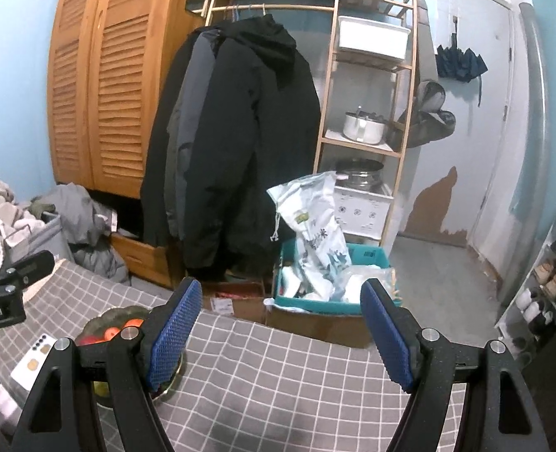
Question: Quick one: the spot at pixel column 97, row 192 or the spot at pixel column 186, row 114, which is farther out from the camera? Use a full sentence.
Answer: Depth comparison of the spot at pixel column 186, row 114 and the spot at pixel column 97, row 192: the farther is the spot at pixel column 97, row 192.

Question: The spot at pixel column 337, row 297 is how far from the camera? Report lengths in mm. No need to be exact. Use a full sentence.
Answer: The estimated depth of the spot at pixel column 337, row 297 from the camera is 680 millimetres.

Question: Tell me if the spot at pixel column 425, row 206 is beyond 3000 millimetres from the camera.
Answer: no

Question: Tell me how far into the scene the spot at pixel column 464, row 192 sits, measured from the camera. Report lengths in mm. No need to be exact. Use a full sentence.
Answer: From the lens, the spot at pixel column 464, row 192 is about 1464 millimetres away.

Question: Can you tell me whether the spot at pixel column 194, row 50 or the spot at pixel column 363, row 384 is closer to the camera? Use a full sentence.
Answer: Between the spot at pixel column 194, row 50 and the spot at pixel column 363, row 384, the lens is nearest to the spot at pixel column 363, row 384.

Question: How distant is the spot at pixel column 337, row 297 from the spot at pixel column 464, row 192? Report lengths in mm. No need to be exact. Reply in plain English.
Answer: Straight-line distance, the spot at pixel column 464, row 192 to the spot at pixel column 337, row 297: 1466 millimetres.

